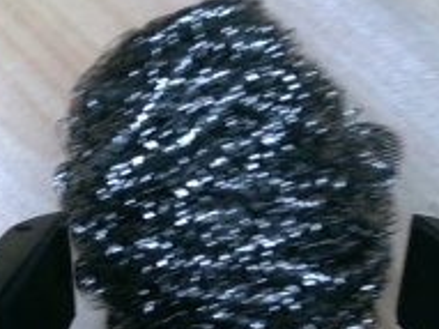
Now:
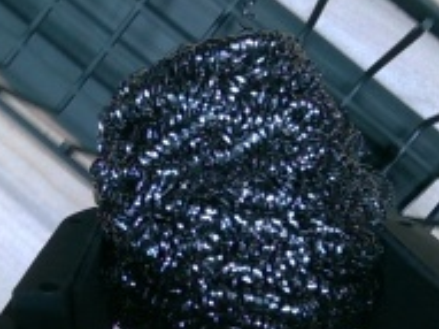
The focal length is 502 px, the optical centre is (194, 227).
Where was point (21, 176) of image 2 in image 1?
out of view
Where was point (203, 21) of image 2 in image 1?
out of view
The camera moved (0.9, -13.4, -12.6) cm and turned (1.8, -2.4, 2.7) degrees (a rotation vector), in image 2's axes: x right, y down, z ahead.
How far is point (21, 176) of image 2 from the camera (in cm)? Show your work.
Match in image 1: out of view, so can't triangulate
Estimated depth: about 23.7 cm
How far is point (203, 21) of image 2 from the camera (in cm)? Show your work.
Match in image 1: out of view, so can't triangulate
Estimated depth: about 19.5 cm
